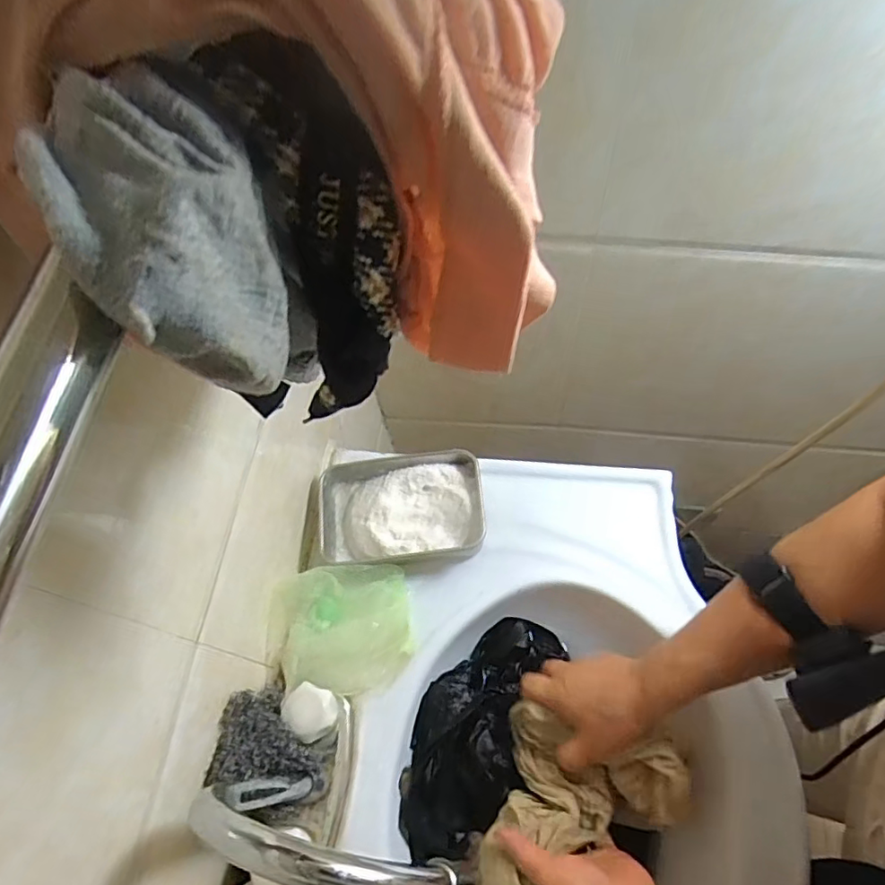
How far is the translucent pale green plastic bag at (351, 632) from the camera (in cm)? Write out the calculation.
Edges: (271, 632), (413, 632)
Actual size ≈ 12.4 cm
Apparent size = 413 - 271 = 142 px
Focal length ≈ 560 px
Depth = focal length × actual size / apparent size = 560 × 12.4 / 142 = 48.9 cm
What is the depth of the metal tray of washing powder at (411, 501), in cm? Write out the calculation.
Edges: (318, 514), (483, 505)
Actual size ≈ 15.6 cm
Apparent size = √((483 - 318)² + (514 - 505)²) = 165 px
Depth = focal length × actual size / apparent size = 560 × 15.6 / 165 = 52.9 cm
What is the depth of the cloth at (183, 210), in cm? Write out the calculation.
Edges: (88, 72), (244, 396)
Actual size ≈ 8.8 cm
Apparent size = √((244 - 88)² + (396 - 72)²) = 360 px
Depth = focal length × actual size / apparent size = 560 × 8.8 / 360 = 13.7 cm
